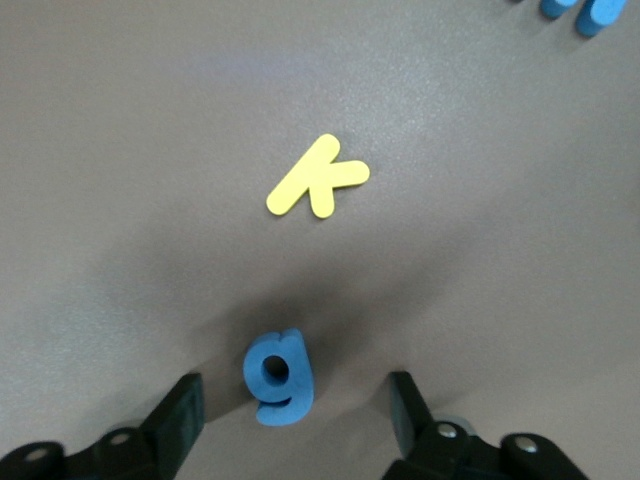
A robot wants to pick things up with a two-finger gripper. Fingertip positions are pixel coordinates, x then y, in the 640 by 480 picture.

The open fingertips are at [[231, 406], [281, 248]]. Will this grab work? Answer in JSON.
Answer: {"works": false, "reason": "slips"}

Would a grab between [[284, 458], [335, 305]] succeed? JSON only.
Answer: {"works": false, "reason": "slips"}

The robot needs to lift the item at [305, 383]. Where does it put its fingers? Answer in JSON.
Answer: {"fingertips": [[221, 388], [341, 362]]}

